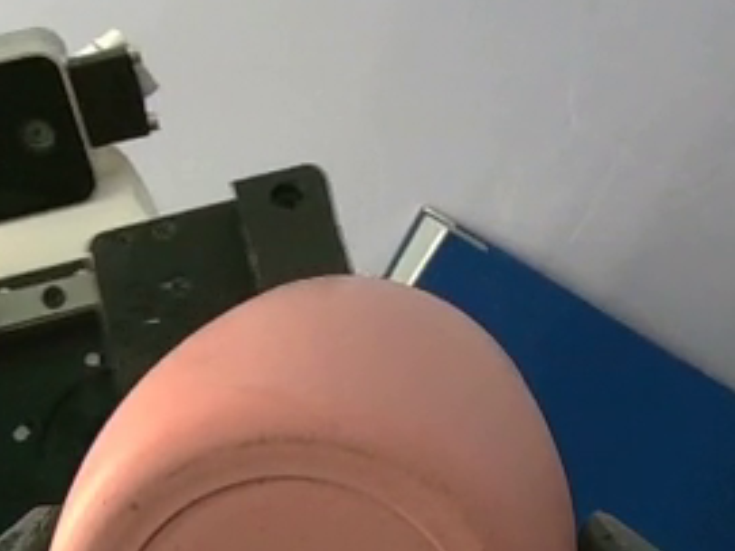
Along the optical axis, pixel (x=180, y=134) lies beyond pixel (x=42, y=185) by 44.8 cm.
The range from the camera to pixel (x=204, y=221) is 26.3 cm.
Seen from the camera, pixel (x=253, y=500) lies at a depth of 10.2 cm.
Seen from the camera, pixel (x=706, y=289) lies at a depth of 75.6 cm.
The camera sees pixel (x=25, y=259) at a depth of 27.7 cm.
